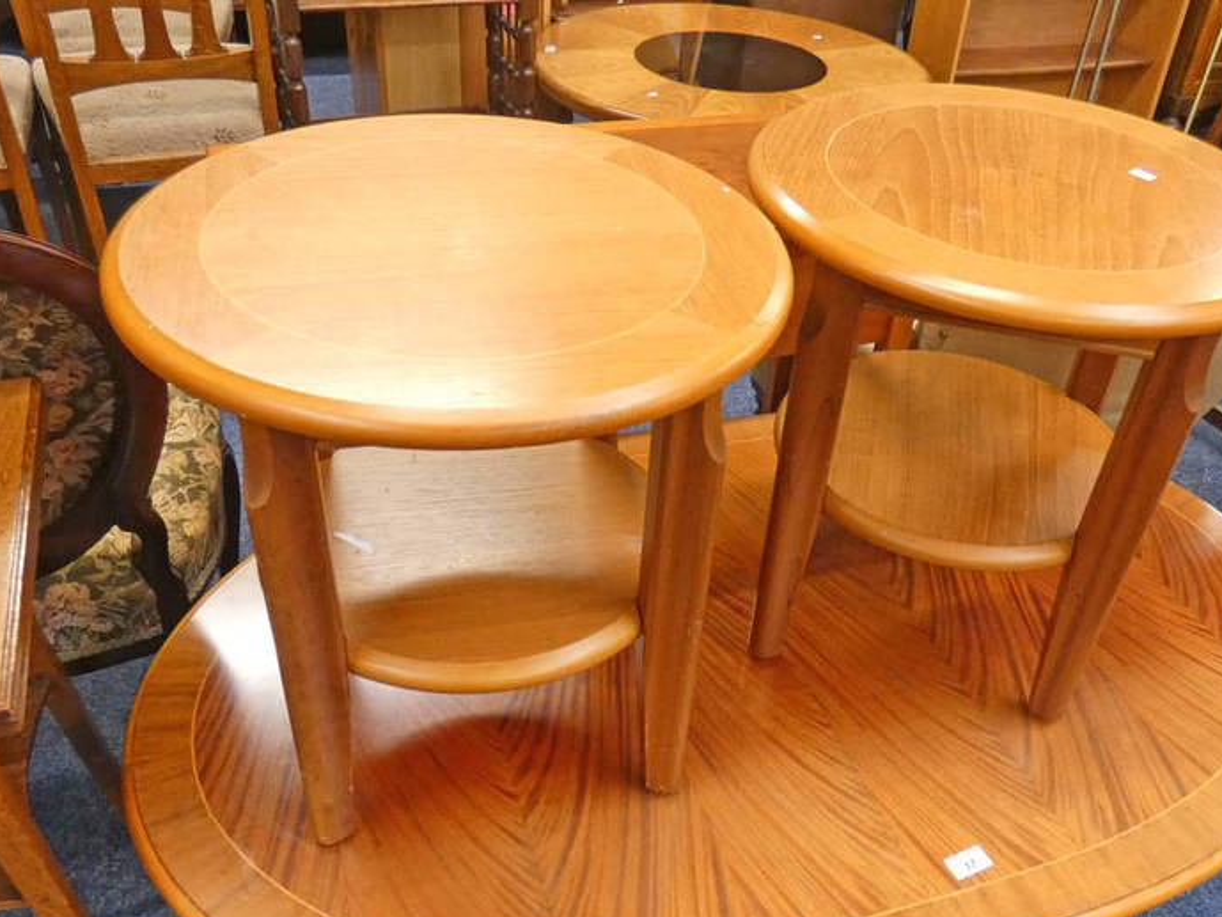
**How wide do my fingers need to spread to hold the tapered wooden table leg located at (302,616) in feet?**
0.2

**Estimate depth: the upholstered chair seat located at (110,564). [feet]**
5.1

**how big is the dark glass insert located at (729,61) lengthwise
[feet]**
1.2

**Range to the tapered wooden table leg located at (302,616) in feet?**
3.6

